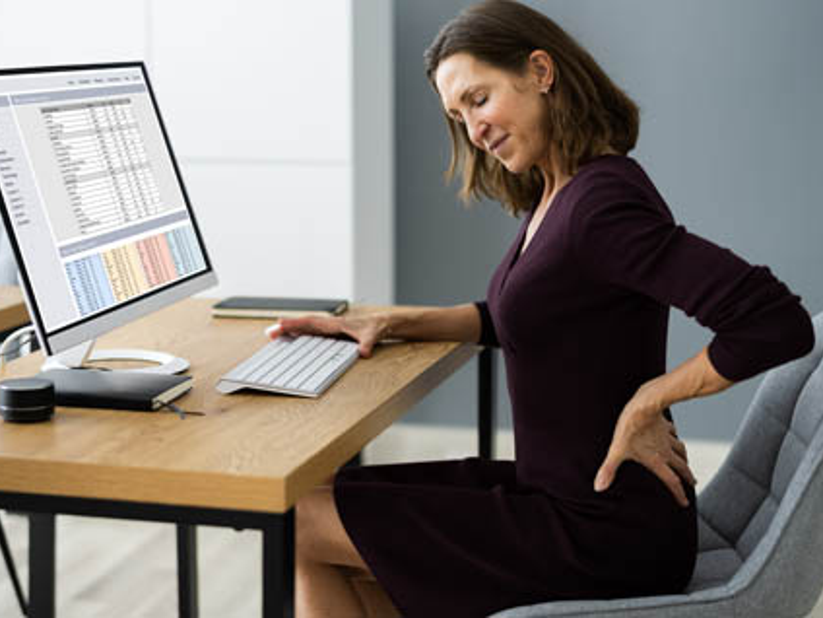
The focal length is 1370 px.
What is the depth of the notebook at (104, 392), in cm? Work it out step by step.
Opposite edges: (35, 375), (191, 384)
Physical size ≈ 21.0 cm
Size in the image = √((191 − 35)² + (384 − 375)²) = 156 px
Depth = focal length × physical size ÷ size in the image = 1370 × 21.0 ÷ 156 = 184.4 cm
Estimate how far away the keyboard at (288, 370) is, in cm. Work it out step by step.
Opposite edges: (217, 388), (358, 346)
Physical size ≈ 21.6 cm
Size in the image = √((358 − 217)² + (388 − 346)²) = 147 px
Depth = focal length × physical size ÷ size in the image = 1370 × 21.6 ÷ 147 = 201.3 cm
